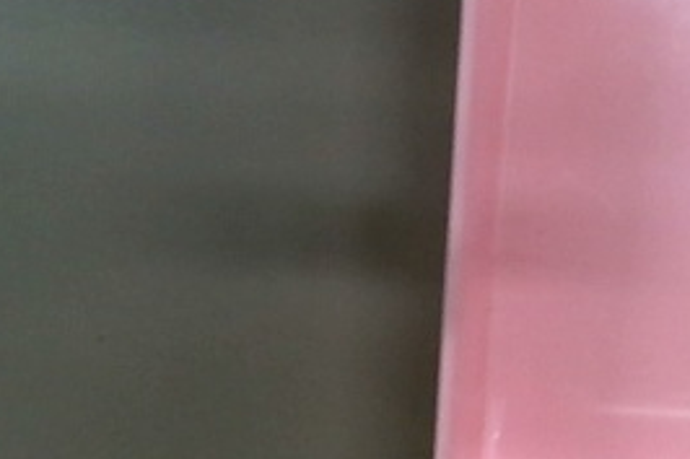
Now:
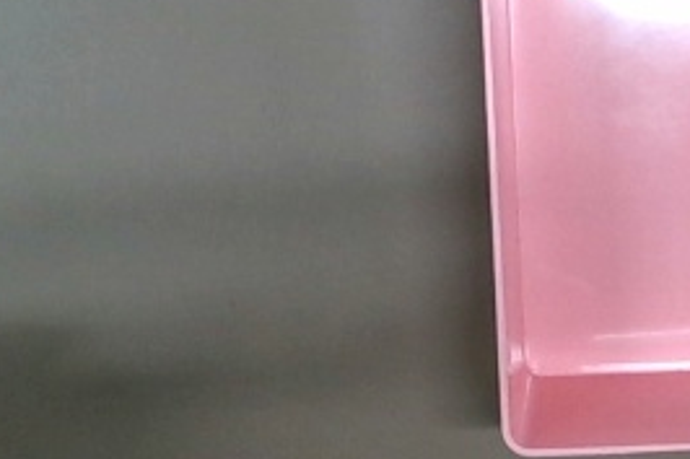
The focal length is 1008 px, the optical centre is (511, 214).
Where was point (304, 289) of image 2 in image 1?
[196, 331]
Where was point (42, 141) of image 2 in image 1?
out of view
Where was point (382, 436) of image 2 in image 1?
out of view
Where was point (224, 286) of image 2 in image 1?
[89, 313]
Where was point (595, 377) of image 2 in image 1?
out of view
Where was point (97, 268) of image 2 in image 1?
out of view
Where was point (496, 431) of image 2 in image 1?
out of view
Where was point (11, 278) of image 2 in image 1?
out of view
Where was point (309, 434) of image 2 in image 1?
out of view
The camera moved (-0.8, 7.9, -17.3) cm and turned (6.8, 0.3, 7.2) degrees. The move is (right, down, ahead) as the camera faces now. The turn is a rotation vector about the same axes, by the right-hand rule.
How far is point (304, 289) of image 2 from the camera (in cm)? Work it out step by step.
Same point in image 1: (196, 331)
Lens distortion: small
Without the rotation = (196, 331) rotated by (-6.8, -0.3, -7.2) degrees = (208, 495)
Shift in y = 495 - 289 = 206 px
Pixels from centre = 495 - 214 = 281 px
Depth = (focal length × move down - pixels from centre × move ahead) / shift = (1008 × 7.9 - 281 × (-17.3)) / 206 = (7963.2 - (-4861.3)) / 206 = 12824.5 / 206 = 62.3 cm
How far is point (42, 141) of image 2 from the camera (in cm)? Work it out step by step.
Same point in image 1: out of view, so can't triangulate
Depth ≈ 61.2 cm
